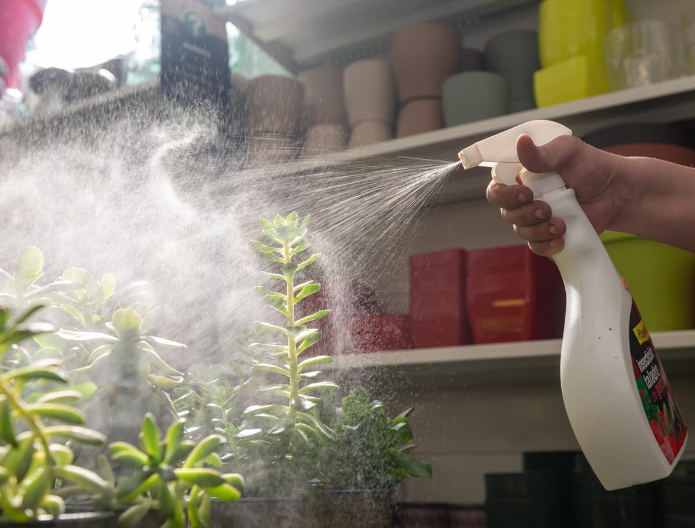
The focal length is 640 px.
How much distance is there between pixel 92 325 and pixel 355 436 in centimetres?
17

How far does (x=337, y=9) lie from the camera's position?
1.40 meters

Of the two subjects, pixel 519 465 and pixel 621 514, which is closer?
pixel 621 514

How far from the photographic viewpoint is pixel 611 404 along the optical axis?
449 mm

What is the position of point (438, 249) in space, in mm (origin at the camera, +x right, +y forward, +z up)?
(198, 1412, 32)

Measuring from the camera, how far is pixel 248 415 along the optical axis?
0.36m

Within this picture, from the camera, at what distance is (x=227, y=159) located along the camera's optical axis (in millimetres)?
779

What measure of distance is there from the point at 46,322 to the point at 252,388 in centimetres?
14

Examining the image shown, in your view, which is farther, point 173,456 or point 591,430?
point 591,430

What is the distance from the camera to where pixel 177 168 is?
0.59 m

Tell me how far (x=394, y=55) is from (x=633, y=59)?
416mm

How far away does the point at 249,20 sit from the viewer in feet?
4.67

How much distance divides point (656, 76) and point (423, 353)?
58 centimetres

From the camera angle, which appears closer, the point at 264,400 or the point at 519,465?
the point at 264,400

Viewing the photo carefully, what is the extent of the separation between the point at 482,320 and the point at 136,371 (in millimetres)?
853

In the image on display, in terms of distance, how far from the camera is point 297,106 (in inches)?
45.4

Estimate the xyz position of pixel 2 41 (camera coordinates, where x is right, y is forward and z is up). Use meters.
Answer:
(-0.30, 0.56, 0.19)

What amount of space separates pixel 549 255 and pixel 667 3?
980mm

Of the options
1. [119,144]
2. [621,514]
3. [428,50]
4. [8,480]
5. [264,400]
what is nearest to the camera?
[8,480]

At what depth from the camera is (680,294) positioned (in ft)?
3.11

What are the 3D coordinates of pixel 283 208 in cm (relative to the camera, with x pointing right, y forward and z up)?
(-9, 92, 8)

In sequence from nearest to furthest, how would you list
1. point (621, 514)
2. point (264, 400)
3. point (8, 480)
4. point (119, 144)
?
point (8, 480) → point (264, 400) → point (119, 144) → point (621, 514)

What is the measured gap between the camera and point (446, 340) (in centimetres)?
108
